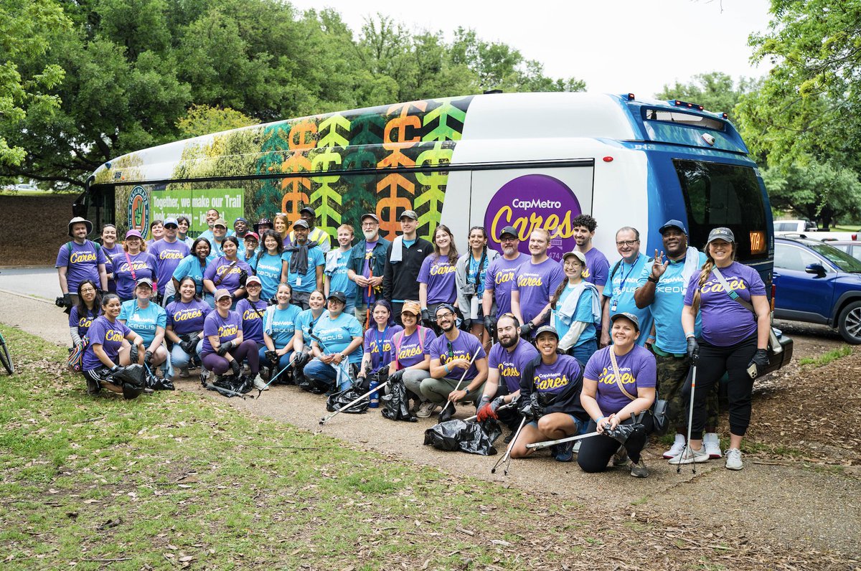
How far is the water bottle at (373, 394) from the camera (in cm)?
807.8
